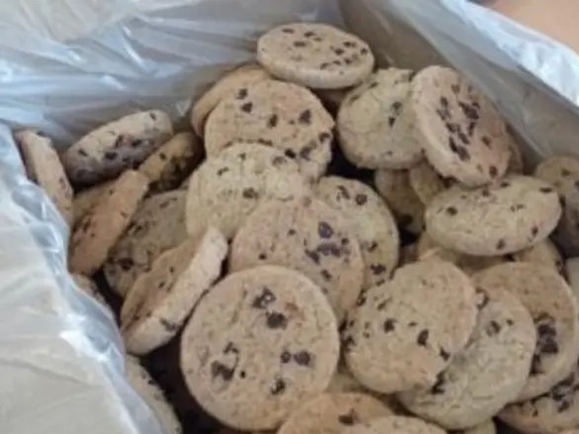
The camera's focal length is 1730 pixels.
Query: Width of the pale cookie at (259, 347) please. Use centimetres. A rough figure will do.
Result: roughly 6 cm
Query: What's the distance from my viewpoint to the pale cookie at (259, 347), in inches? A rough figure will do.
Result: roughly 24 in
